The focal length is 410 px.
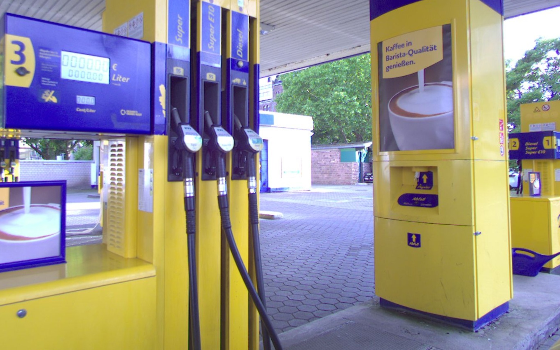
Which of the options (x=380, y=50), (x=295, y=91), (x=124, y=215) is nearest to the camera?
(x=380, y=50)

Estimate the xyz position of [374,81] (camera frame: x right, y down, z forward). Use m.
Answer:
(0.88, -0.85, 3.95)

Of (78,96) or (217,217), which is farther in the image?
(217,217)

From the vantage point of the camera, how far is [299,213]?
12846mm

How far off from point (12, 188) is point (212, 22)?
7.45 metres

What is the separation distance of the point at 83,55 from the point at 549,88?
90.1ft

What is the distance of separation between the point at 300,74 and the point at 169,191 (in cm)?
2397

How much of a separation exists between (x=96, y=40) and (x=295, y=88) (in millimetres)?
38507

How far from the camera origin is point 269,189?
23.7m

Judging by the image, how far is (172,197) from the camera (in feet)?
62.7

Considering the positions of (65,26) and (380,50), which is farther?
(380,50)

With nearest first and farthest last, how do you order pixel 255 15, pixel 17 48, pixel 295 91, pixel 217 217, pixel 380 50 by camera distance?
pixel 17 48
pixel 255 15
pixel 380 50
pixel 217 217
pixel 295 91

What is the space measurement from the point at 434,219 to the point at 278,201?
6929 millimetres

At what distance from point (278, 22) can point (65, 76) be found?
972mm

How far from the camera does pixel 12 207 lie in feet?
24.0

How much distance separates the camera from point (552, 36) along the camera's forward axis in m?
24.5

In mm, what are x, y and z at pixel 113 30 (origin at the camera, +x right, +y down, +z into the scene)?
(-615, -513, 1428)

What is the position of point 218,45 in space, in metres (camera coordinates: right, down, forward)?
(-0.27, -0.55, 1.78)

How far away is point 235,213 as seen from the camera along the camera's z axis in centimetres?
1079

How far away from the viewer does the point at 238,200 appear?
10767 mm

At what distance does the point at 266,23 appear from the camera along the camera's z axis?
5.71ft

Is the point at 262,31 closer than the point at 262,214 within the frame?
Yes

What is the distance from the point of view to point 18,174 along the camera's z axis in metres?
6.96
